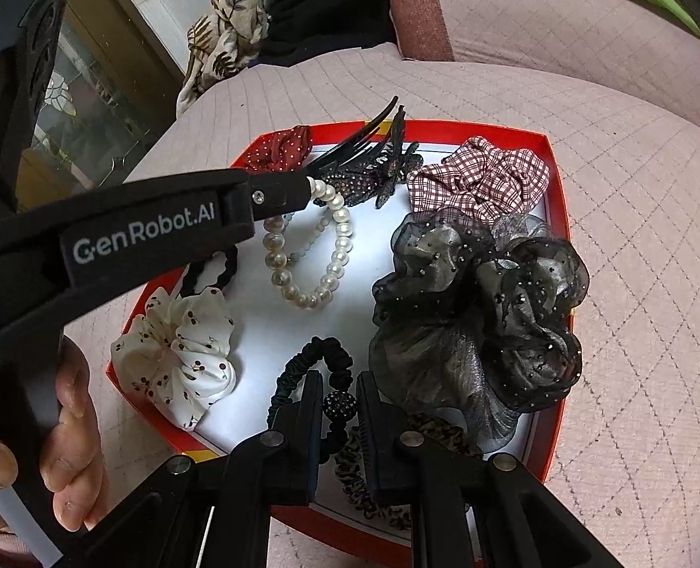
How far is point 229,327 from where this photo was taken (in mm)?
158

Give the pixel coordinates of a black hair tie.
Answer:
[306,360]

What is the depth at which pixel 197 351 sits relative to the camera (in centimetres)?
14.7

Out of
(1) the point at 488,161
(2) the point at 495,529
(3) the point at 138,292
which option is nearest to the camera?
(2) the point at 495,529

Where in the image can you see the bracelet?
(336, 262)

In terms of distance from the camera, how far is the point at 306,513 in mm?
101

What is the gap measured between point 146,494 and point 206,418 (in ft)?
0.38

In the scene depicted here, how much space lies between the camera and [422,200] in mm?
170

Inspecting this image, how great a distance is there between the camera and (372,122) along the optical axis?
184 mm

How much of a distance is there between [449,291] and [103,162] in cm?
109.3

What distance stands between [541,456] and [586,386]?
0.177ft

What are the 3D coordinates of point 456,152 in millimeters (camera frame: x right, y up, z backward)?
(69, 85, -173)

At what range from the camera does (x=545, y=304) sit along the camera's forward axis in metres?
0.09

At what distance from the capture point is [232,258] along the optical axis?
0.21 metres

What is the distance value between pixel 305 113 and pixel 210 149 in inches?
5.99

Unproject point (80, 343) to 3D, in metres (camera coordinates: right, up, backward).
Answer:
(-0.315, -0.065, -0.245)

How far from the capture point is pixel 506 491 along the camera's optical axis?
0.170 ft

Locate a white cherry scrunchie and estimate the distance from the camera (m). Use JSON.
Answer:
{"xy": [183, 350], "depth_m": 0.145}

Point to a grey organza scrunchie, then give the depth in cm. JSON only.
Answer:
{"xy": [479, 311], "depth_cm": 10.1}

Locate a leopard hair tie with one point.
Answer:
[366, 479]

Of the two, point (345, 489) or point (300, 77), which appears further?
point (300, 77)

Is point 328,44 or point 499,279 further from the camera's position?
point 328,44
